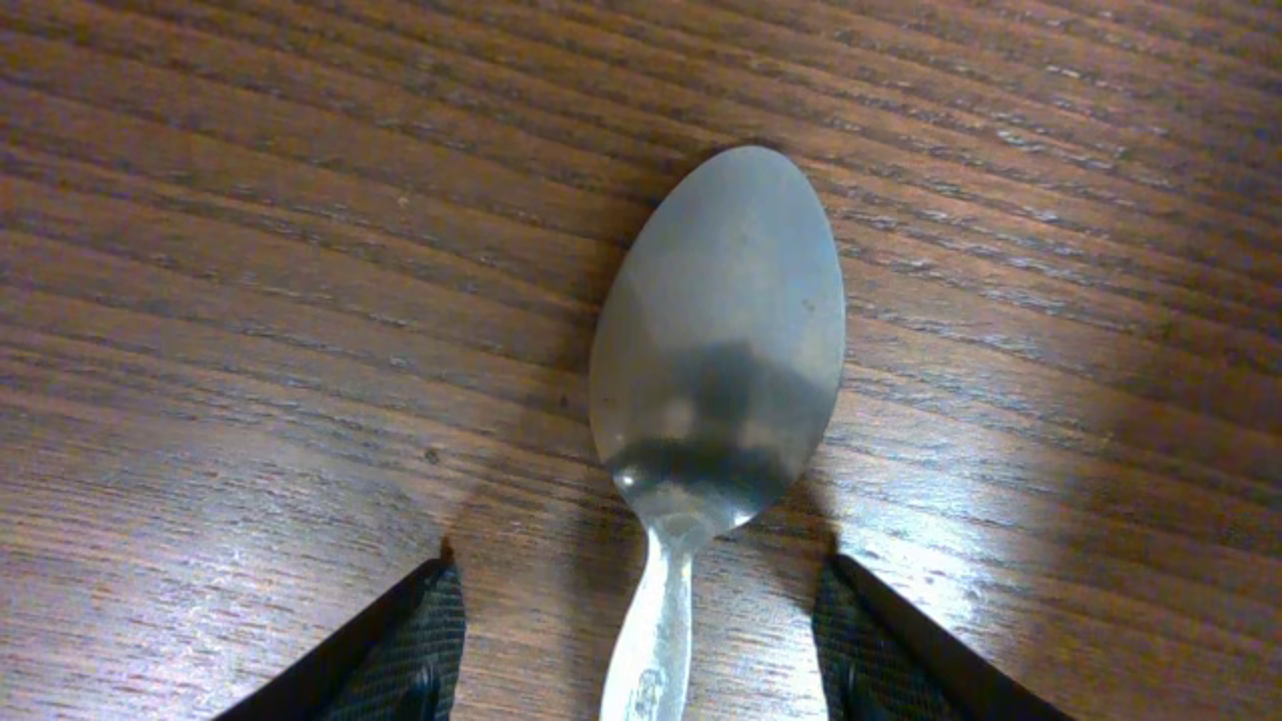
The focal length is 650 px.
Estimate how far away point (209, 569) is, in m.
0.096
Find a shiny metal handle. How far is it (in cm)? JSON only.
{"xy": [648, 673], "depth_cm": 8.7}
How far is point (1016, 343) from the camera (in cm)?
8.5
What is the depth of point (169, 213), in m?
0.080
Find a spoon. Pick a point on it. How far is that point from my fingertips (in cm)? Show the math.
Where the fingertips would meet: at (636, 592), depth ≈ 9.5 cm
Spoon: at (718, 343), depth ≈ 7.3 cm
Forward = object depth - fingertip depth = 7.3 - 9.5 = -2.2 cm
Right of the fingertips ≈ 0.9 cm
Down from the fingertips ≈ -3.6 cm
Straight-line distance = sqrt(forward^2 + right^2 + down^2) = sqrt((-2.2)^2 + 0.9^2 + (-3.6)^2) = 4.3 cm
